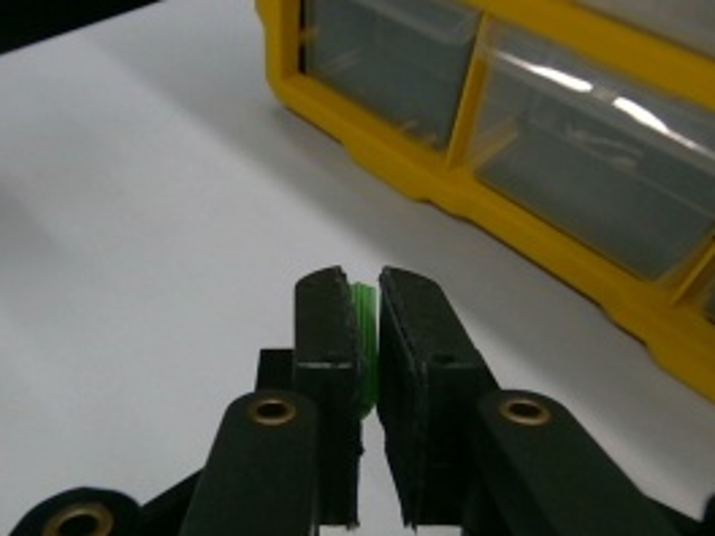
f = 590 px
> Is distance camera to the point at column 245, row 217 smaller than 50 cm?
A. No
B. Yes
B. Yes
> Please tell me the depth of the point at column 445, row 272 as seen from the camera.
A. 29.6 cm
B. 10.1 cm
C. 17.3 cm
A. 29.6 cm
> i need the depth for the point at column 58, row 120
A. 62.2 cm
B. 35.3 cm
B. 35.3 cm
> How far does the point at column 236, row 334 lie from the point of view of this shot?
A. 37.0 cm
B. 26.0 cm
B. 26.0 cm
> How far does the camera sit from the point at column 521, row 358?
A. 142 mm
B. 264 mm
B. 264 mm
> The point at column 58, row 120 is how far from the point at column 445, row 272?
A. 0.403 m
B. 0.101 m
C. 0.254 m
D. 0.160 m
C. 0.254 m
